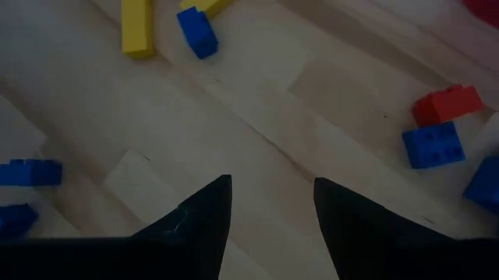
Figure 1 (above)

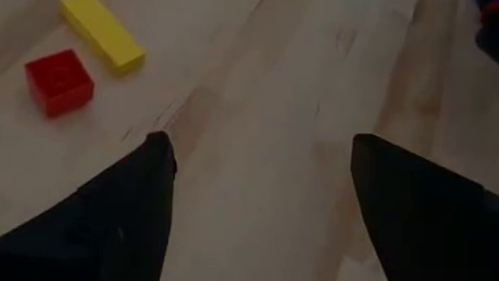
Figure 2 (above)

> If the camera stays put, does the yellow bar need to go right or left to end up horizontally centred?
right
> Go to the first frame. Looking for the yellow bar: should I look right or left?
left
